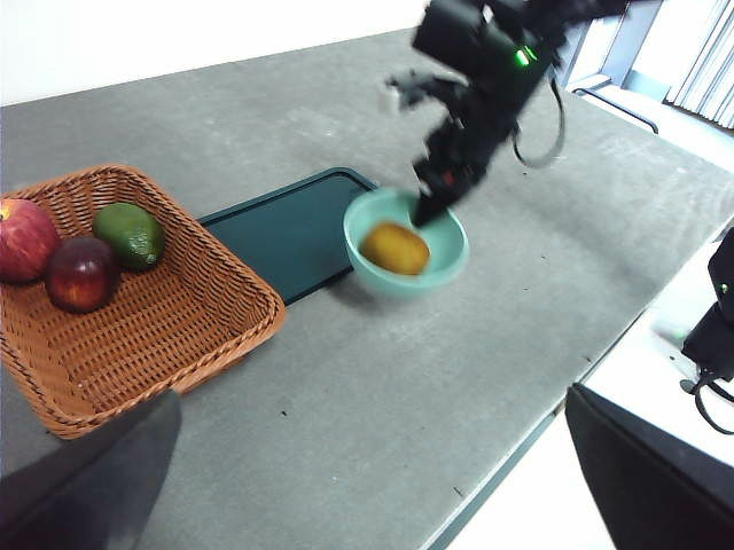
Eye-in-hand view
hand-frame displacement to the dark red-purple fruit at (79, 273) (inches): 10 left; 3 down; 12 forward
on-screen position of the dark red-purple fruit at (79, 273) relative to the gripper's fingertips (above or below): above
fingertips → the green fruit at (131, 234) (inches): 17
